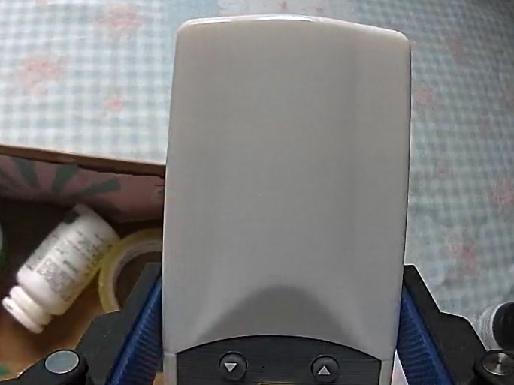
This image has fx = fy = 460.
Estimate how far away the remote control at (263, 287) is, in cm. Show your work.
Real size ≈ 5.6 cm
Opposite edges: (163, 283), (399, 294)
Size in the image = √((399 − 163)² + (294 − 283)²) = 236 px
Distance from the camera = focal length × real size / size in the image = 460 × 5.6 / 236 = 10.9 cm
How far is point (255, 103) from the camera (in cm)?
10.5
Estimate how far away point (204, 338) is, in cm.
10.2
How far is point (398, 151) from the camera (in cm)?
10.8
